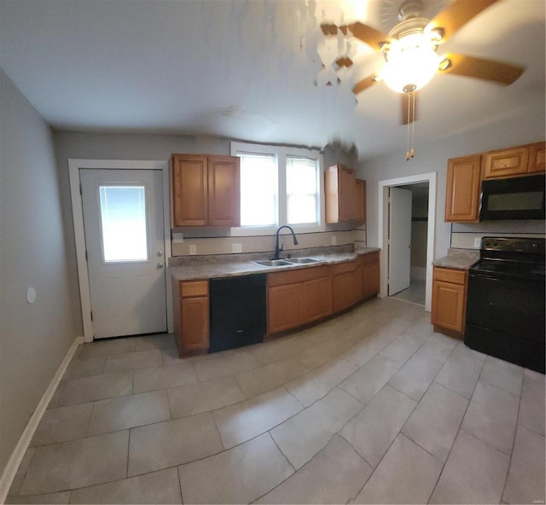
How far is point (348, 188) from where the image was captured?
3391 millimetres

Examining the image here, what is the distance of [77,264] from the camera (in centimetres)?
239

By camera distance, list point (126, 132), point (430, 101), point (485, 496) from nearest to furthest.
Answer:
point (485, 496) → point (430, 101) → point (126, 132)

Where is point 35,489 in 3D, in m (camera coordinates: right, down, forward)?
(-1.11, 1.11, 1.07)

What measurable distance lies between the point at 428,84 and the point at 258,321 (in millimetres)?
2452

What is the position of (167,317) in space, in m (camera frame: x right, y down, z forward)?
(-1.23, 0.76, 2.66)

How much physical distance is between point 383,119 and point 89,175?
305 cm

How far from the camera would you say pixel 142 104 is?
1869 mm

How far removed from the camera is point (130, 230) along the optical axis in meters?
2.50

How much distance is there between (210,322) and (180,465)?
1.10 meters

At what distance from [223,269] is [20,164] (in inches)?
65.0

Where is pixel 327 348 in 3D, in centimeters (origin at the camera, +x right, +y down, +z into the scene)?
(54, 95, 226)

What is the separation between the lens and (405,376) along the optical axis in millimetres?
1815

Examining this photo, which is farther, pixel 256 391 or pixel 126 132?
pixel 126 132

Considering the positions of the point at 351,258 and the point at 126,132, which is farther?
the point at 351,258

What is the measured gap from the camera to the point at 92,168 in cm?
235

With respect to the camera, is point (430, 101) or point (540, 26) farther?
point (430, 101)

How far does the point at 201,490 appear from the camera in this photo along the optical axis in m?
1.05

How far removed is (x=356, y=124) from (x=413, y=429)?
2.60m

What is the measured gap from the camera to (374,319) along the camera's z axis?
2898mm

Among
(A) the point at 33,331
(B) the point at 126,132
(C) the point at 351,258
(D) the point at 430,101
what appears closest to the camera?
(A) the point at 33,331

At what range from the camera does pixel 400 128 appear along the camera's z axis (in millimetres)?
2502

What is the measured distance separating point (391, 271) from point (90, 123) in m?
4.29
